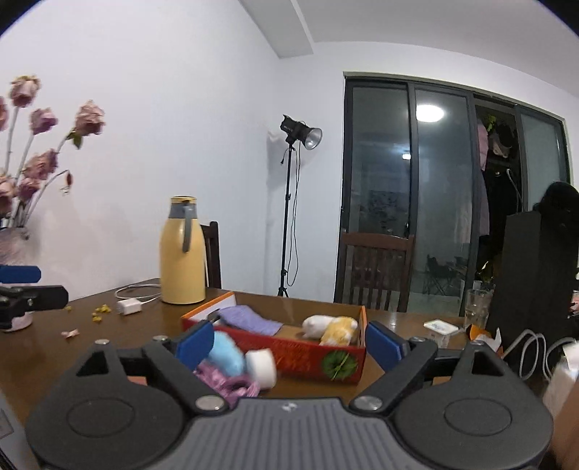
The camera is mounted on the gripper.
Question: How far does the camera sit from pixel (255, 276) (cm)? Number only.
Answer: 212

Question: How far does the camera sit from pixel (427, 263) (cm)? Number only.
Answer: 207

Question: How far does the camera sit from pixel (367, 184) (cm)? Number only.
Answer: 212

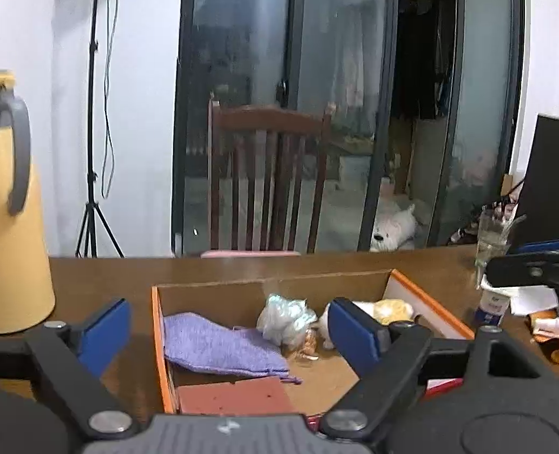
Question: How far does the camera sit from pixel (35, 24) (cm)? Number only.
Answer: 123

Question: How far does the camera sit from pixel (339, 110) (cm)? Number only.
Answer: 221

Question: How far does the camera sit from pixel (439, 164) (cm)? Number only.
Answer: 270

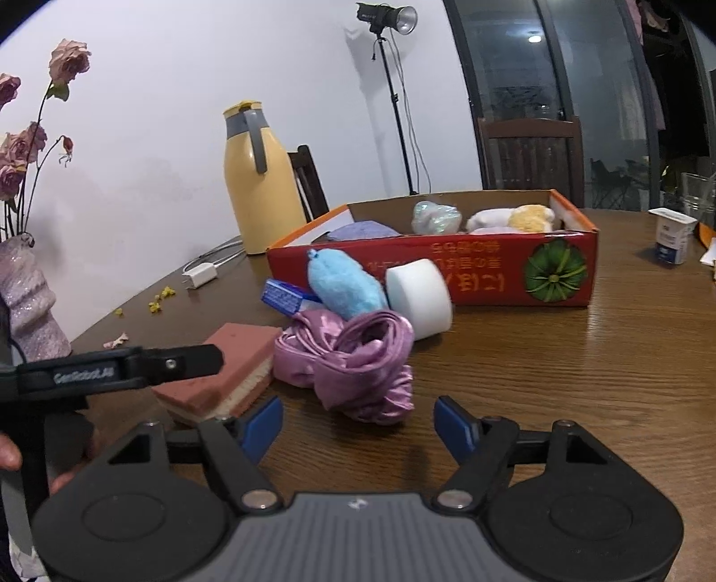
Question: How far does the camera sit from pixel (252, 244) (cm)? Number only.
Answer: 63

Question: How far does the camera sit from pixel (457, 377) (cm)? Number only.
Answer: 22

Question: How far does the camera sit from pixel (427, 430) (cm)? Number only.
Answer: 18

